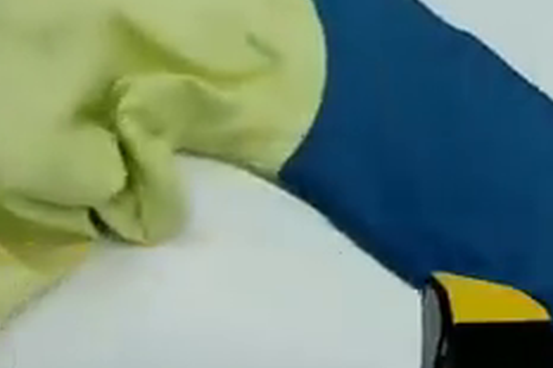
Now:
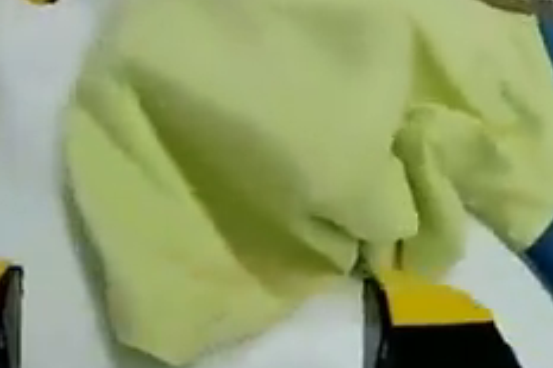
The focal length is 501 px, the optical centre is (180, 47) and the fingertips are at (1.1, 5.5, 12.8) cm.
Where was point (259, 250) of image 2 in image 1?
[19, 236]
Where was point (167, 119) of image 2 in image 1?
out of view
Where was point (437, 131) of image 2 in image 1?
[136, 98]
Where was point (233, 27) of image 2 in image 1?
out of view
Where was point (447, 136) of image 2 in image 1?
[149, 99]
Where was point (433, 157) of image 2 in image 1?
[134, 121]
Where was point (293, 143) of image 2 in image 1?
[28, 146]
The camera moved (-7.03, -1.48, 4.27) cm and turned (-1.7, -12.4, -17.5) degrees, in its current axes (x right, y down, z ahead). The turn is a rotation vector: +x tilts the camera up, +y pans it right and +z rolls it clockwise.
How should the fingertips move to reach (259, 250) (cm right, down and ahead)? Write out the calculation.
In image 1: (19, 236)
Lens distortion: too large to triangulate
Depth ≈ 15.6 cm
Right of the camera ≈ 2.7 cm
Down from the camera ≈ 6.8 cm
Offset = (right, down, depth) - fingertips = (2.7, 6.8, 15.6) - (1.1, 5.5, 12.8) = (1.6, 1.3, 2.8) cm
Between the fingers? no
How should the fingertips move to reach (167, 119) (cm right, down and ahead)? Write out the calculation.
In image 1: out of view, so can't triangulate
Depth ≈ 17.8 cm
Right of the camera = (x - centre x) × depth / focal length = (167 - 180) × 17.8 / 501 = -0.5 cm
Down from the camera = (y - centre y) × depth / focal length = (119 - 47) × 17.8 / 501 = 2.6 cm
Offset = (right, down, depth) - fingertips = (-0.5, 2.6, 17.8) - (1.1, 5.5, 12.8) = (-1.6, -2.9, 5.0) cm
Between the fingers? no
